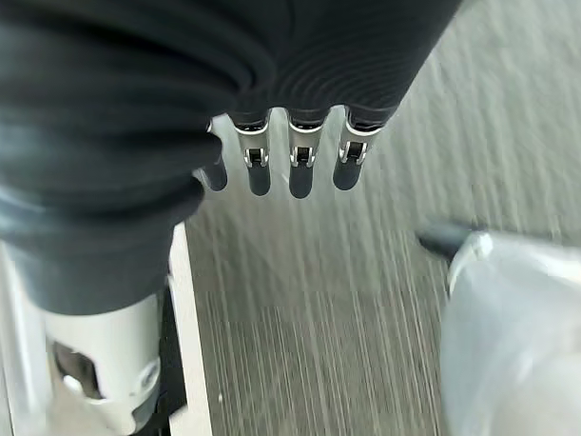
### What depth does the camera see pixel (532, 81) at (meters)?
0.588 m

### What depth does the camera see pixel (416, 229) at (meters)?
0.644 m

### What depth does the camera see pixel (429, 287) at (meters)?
0.629 m

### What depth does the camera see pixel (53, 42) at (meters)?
0.035 m

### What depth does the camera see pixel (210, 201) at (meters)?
0.853 m

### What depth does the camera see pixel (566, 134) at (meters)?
0.565 m

